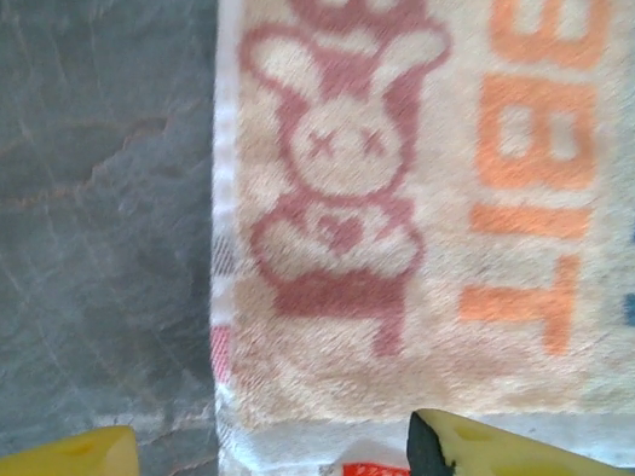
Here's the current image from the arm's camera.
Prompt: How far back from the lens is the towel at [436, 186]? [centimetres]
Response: 14.3 cm

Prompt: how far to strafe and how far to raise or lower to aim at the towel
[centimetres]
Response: right: 4.9 cm; up: 3.0 cm

